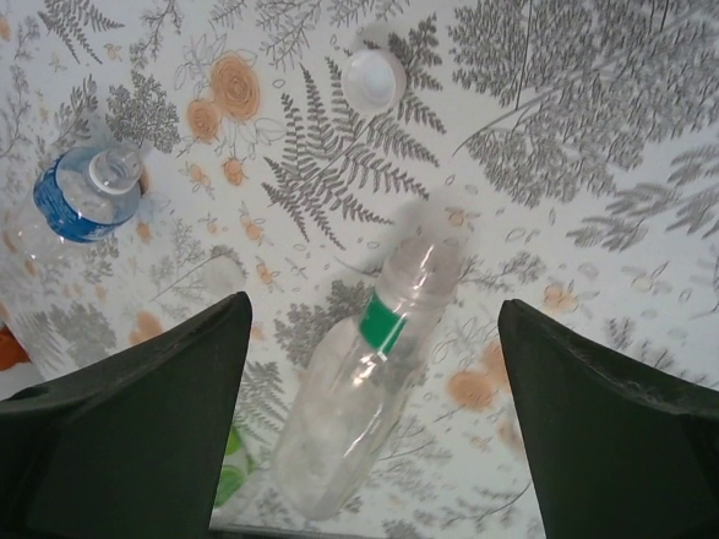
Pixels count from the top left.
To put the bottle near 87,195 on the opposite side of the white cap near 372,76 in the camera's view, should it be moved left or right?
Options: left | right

right

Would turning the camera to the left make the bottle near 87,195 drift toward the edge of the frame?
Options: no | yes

no

